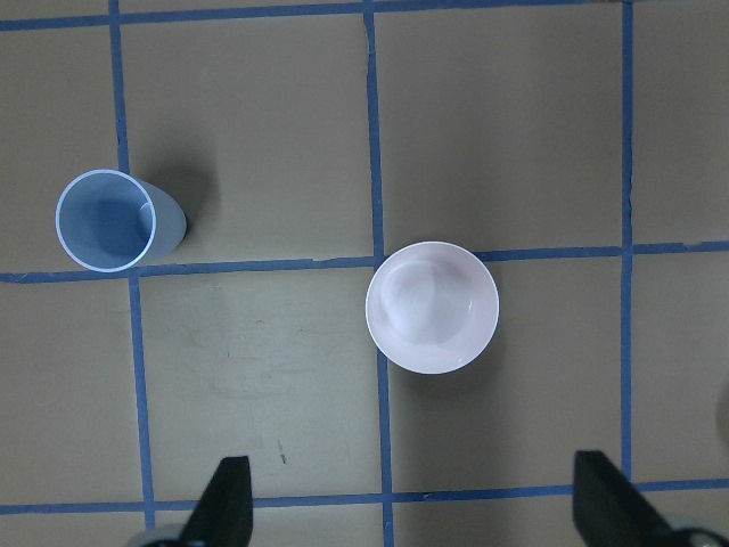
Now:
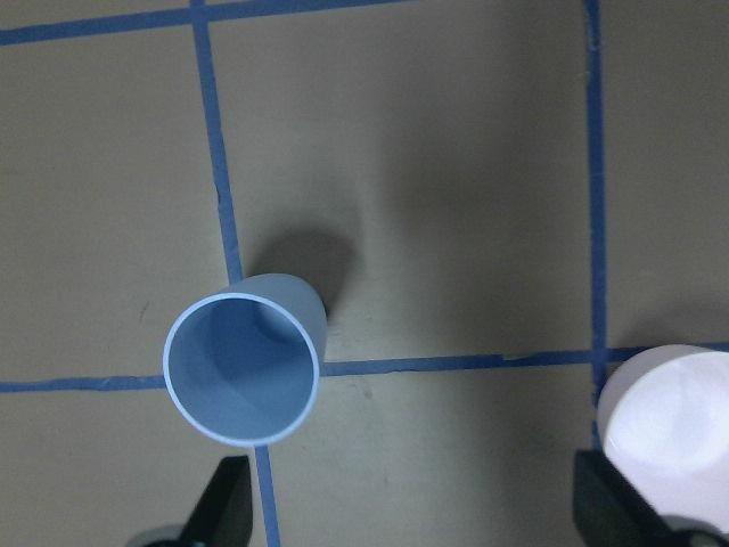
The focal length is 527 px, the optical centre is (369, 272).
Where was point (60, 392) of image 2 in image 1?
out of view
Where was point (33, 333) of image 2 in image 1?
out of view
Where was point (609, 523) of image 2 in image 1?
on the gripper
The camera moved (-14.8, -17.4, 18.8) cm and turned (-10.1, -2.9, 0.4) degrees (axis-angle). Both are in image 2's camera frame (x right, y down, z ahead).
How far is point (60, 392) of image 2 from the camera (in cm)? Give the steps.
Match in image 1: out of view, so can't triangulate
Depth by eye ~ 33.9 cm
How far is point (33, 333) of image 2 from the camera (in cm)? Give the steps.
Match in image 1: out of view, so can't triangulate
Depth by eye ~ 33.1 cm
